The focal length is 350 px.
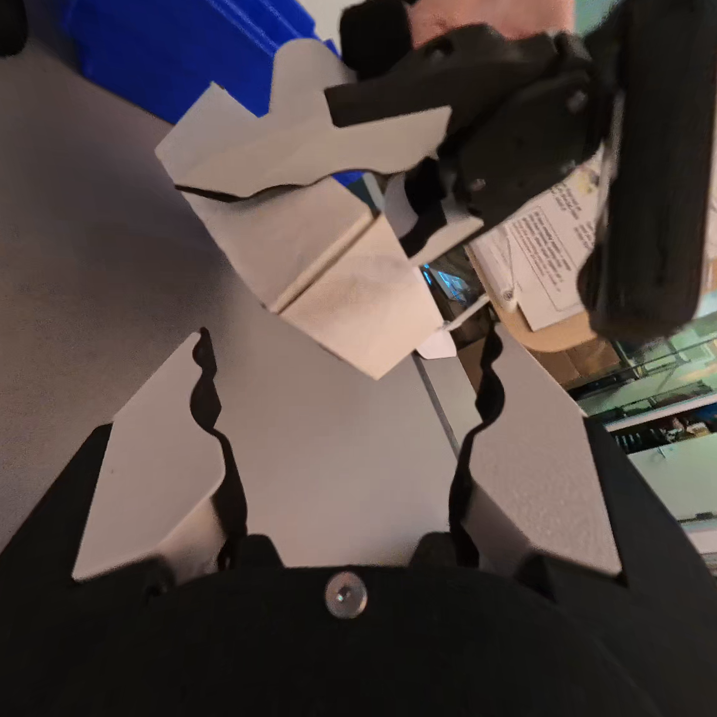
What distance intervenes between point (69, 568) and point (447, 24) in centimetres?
19.5

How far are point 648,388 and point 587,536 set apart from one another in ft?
18.54

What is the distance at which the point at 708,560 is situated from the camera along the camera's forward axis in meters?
2.94

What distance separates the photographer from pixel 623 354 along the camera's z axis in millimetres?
4399

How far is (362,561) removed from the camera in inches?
10.11

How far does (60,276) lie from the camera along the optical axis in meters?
0.18

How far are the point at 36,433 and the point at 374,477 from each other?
23.1 cm

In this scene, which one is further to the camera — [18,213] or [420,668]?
[18,213]

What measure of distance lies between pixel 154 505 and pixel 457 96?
139 mm

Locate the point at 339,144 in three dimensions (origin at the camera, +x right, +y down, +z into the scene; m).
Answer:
(-0.007, -0.073, 0.117)

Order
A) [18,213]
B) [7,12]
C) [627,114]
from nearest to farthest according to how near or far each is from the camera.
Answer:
[627,114]
[18,213]
[7,12]

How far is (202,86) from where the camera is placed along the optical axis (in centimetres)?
27.2

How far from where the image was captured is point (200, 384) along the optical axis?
0.10 m

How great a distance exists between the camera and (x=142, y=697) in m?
0.04

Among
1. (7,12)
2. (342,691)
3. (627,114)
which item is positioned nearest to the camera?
(342,691)

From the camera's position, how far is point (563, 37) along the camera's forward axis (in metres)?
0.11

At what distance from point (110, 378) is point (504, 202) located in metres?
0.22

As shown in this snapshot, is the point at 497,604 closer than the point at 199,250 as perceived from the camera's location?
Yes

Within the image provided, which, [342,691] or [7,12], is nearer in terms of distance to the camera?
[342,691]

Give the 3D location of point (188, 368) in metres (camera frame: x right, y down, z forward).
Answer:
(-0.050, 0.003, 0.102)

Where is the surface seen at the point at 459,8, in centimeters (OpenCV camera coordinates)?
(3.8, -13.3, 13.0)

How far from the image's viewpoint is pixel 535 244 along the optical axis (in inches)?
16.29

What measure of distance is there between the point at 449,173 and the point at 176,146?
12.7cm
